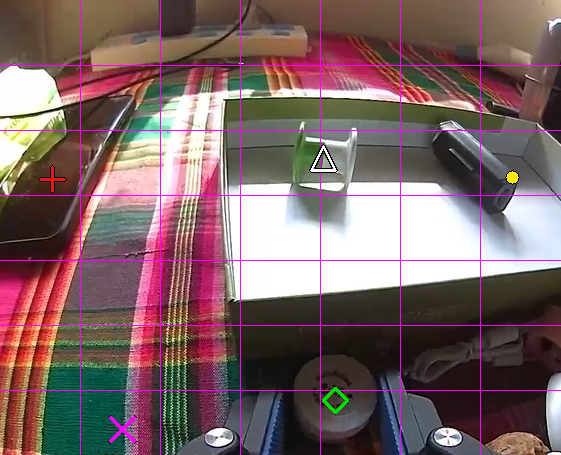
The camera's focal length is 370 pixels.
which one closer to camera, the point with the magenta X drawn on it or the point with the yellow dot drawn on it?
the point with the magenta X drawn on it
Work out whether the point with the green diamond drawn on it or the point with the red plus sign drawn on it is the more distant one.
the point with the red plus sign drawn on it
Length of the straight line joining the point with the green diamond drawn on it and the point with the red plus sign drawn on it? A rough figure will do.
21 centimetres
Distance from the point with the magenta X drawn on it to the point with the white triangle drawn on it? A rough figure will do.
15 centimetres
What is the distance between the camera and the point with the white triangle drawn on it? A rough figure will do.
19 centimetres
